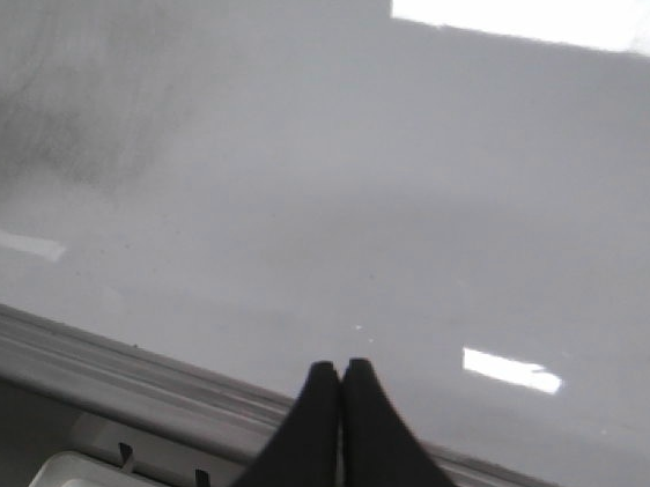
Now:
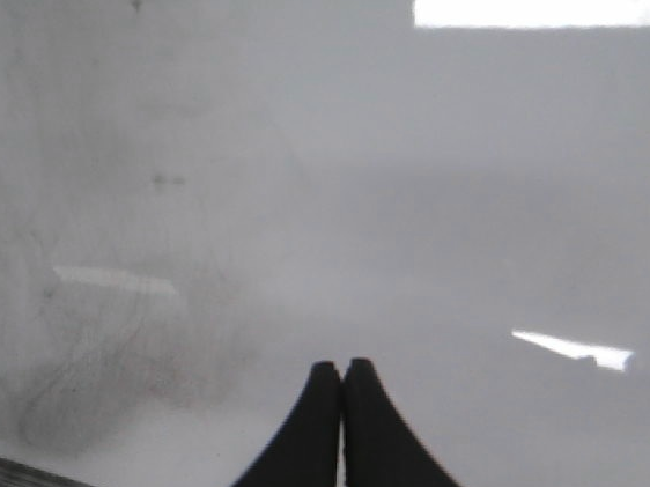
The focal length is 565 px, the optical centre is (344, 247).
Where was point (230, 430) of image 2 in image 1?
[146, 215]
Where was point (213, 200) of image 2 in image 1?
out of view
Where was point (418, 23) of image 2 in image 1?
out of view
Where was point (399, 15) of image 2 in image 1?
out of view
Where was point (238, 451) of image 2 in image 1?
[153, 243]
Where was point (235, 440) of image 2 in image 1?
[150, 228]
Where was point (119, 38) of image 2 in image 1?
out of view
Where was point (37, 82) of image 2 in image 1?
out of view
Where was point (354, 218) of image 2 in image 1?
out of view
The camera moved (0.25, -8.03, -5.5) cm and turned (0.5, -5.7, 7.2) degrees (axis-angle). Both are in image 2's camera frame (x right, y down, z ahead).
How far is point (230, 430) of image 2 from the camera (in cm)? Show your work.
In image 1: (146, 215)
Lens distortion: small
With the camera's turn undone = (146, 215) rotated by (-0.5, 5.7, -7.2) degrees = (205, 242)
Disparity in y = 242 - 430 = -188 px
Pixels from centre = 242 - 247 = -5 px
Depth = (focal length * move down - pixels from centre * move ahead) / disparity = (565 * (-8.03) - (-5) * (-5.5)) / (-188) = (-4536.95 - 27.5) / (-188) = -4564.45 / (-188) = 24.3 cm
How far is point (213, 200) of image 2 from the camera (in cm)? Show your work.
In image 1: out of view, so can't triangulate
Estimated depth: about 24.7 cm
